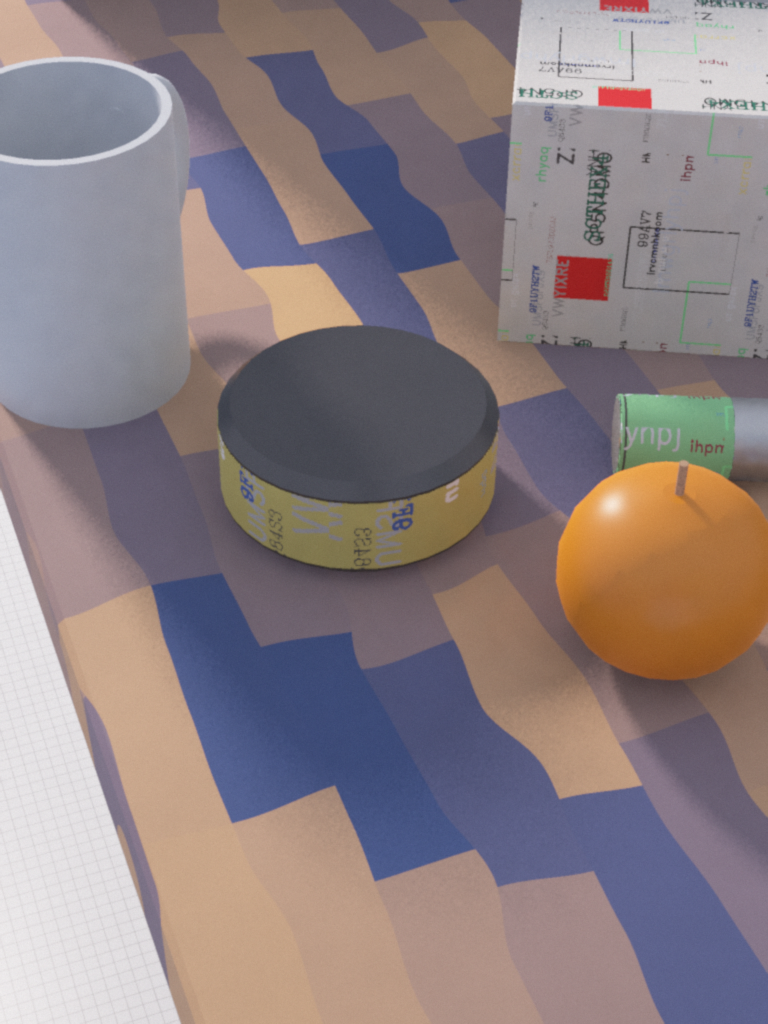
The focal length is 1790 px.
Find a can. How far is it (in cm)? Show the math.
Pixel: (357, 448)
Endpoints: (219, 448), (496, 448)
Size in pixels = 496 − 219 = 277 px
Physical size ≈ 8.2 cm
Depth = focal length × physical size / size in pixels = 1790 × 8.2 / 277 = 53.0 cm
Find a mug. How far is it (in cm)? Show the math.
Pixel: (91, 241)
Endpoints: (95, 58), (95, 427)
Size in pixels = 427 − 58 = 369 px
Physical size ≈ 11.7 cm
Depth = focal length × physical size / size in pixels = 1790 × 11.7 / 369 = 56.8 cm
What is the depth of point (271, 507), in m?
0.518
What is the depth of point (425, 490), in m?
0.510
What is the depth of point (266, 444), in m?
0.519
